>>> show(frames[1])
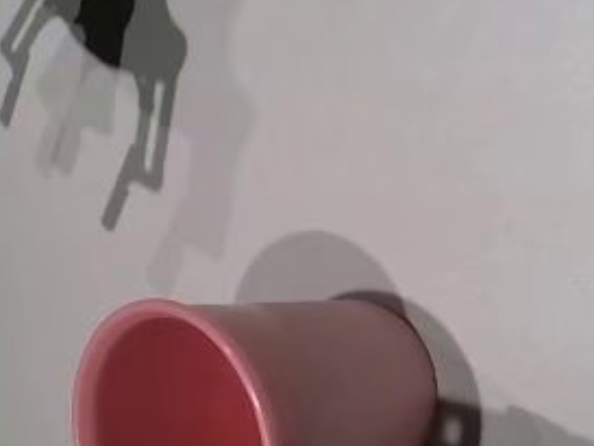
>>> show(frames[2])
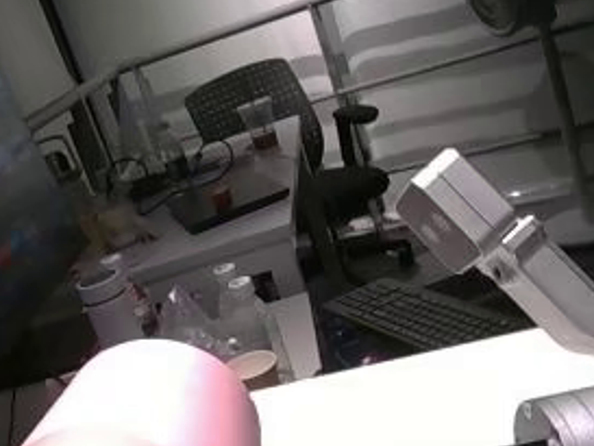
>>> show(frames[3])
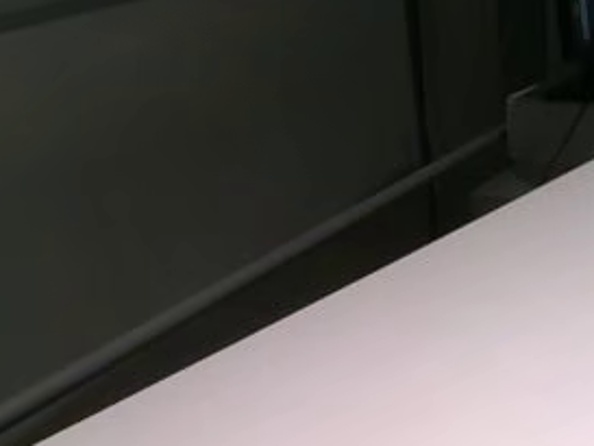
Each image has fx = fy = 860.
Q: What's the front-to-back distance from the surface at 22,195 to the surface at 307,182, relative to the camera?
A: 41.1 cm
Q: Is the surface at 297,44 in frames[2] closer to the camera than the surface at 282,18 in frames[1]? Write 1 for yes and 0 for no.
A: 0
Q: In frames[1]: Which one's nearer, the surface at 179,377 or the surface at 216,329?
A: The surface at 216,329
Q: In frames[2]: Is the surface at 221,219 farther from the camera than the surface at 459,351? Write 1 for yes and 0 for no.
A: 1
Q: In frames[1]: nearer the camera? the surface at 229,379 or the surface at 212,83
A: The surface at 229,379
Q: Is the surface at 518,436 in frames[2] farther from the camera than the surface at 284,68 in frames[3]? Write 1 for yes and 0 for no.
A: 0
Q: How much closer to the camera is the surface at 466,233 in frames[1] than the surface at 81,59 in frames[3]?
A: 76.2 cm
